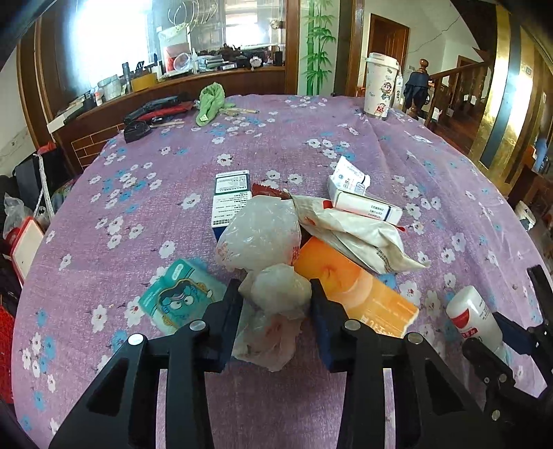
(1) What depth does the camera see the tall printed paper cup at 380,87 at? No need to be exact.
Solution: about 401 mm
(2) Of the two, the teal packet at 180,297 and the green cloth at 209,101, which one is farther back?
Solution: the green cloth
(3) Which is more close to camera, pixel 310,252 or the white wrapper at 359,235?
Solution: the white wrapper at 359,235
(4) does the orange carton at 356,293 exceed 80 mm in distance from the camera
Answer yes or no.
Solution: yes
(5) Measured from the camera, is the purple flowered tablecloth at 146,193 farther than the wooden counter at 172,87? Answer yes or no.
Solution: no
